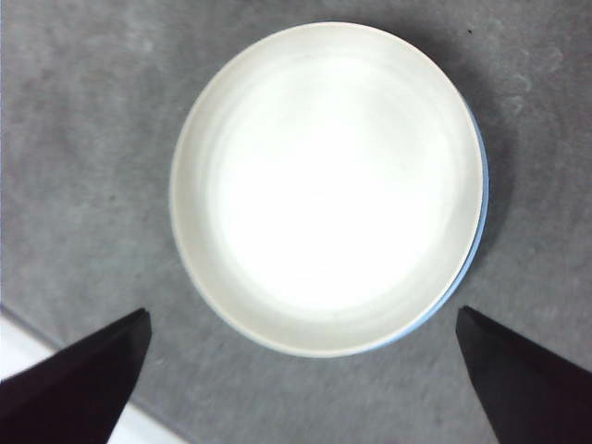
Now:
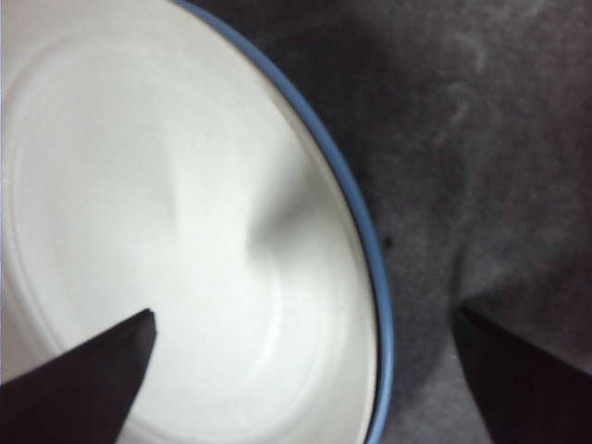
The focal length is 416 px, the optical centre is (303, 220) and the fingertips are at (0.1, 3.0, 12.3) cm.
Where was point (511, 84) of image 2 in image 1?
[542, 98]
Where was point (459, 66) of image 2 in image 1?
[518, 89]
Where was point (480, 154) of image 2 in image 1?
[526, 128]
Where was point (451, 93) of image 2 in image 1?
[514, 101]
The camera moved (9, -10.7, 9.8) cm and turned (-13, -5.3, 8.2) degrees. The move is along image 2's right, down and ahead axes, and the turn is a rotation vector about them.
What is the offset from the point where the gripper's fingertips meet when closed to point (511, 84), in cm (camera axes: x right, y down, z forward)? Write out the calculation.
In image 1: (542, 98)
Lens distortion: small
Corrected for the turn = (542, 98) rotated by (13, 5.3, -8.2) degrees = (597, -70)
Disparity in y = -70 − 84 = -154 px
Pixels from centre = -70 − 220 = -290 px
Depth = (focal length × move down − pixels from centre × move ahead) / disparity = (416 × (-10.7) − (-290) × 9.8) / (-154) = (-4451.2 − (-2842)) / (-154) = -1609.2 / (-154) = 10.4 cm
Right of the camera = (x − centre x) × depth / focal length = (511 − 303) × 10.4 / 416 = 5.2 cm
Down from the camera = (y − centre y) × depth / focal length = (84 − 220) × 10.4 / 416 = -3.4 cm
Offset = (right, down, depth) − fingertips = (5.2, -3.4, 10.4) − (0.1, 3.0, 12.3) = (5.1, -6.4, -1.9) cm
Between the fingers? no
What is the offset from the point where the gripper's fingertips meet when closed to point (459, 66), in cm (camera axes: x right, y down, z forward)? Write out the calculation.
In image 1: (518, 89)
Lens distortion: small
Corrected for the turn = (518, 89) rotated by (13, 5.3, -8.2) degrees = (567, -76)
Disparity in y = -76 − 66 = -142 px
Pixels from centre = -76 − 220 = -296 px
Depth = (focal length × move down − pixels from centre × move ahead) / disparity = (416 × (-10.7) − (-296) × 9.8) / (-142) = (-4451.2 − (-2900.8)) / (-142) = -1550.4 / (-142) = 10.9 cm
Right of the camera = (x − centre x) × depth / focal length = (459 − 303) × 10.9 / 416 = 4.1 cm
Down from the camera = (y − centre y) × depth / focal length = (66 − 220) × 10.9 / 416 = -4.0 cm
Offset = (right, down, depth) − fingertips = (4.1, -4.0, 10.9) − (0.1, 3.0, 12.3) = (4.0, -7.0, -1.4) cm
Between the fingers? no
